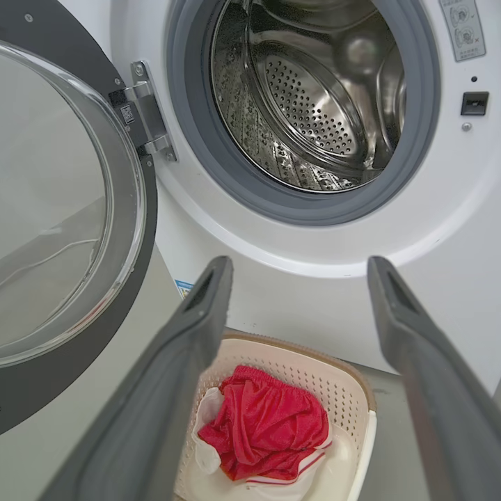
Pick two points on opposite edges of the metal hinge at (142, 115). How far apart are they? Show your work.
Actual size: about 5.2 cm
Edges: (124, 121), (159, 110)
Size in pixels = sqrt((159 - 124)^2 + (121 - 110)^2) = 37 px
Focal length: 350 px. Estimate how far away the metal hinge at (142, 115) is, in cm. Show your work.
Distance from the camera = focal length * actual size / size in pixels = 350 * 5.2 / 37 = 49.2 cm
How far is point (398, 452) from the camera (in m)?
0.539
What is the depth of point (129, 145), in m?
0.465
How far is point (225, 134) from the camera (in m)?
0.542
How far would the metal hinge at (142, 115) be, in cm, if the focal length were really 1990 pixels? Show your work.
Distance from the camera = focal length * actual size / size in pixels = 1990 * 5.2 / 37 = 279.7 cm
